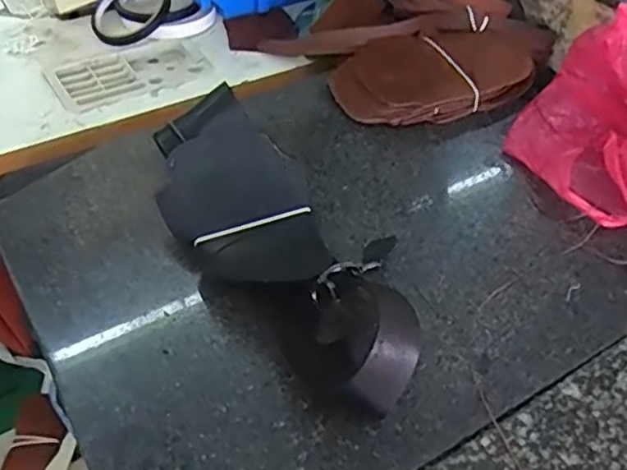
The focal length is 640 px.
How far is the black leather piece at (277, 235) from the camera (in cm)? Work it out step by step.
Edges: (170, 122), (409, 380)
Actual size ≈ 23.8 cm
Apparent size = √((409 − 170)² + (380 − 122)²) = 352 px
Distance = focal length × actual size / apparent size = 640 × 23.8 / 352 = 43.3 cm
